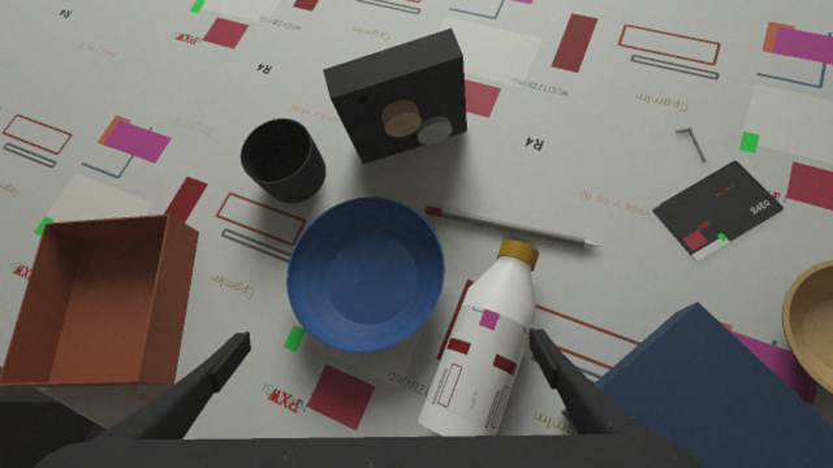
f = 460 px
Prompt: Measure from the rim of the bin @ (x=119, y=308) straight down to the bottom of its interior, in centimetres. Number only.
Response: 4.2

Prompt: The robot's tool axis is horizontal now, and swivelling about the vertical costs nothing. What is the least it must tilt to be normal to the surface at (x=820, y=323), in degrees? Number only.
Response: 90

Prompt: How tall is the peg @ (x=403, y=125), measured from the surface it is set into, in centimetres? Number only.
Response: 1.3

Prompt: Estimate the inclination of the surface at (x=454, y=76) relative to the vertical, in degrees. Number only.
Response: 0

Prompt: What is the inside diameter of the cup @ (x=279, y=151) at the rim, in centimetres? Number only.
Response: 6.2

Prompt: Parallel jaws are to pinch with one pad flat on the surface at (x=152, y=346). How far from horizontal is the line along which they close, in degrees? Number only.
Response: 0

